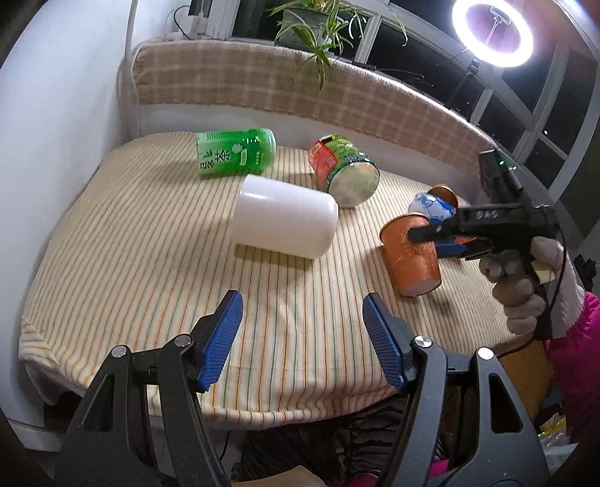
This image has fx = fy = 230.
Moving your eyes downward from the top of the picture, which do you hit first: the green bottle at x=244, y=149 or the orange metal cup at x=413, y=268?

the green bottle

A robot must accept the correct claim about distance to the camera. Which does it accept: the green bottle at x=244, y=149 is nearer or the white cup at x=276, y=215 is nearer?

the white cup is nearer

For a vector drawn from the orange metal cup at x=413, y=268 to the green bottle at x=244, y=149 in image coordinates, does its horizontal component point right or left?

left

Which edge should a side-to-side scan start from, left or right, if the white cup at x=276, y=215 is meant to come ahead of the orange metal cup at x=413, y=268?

left

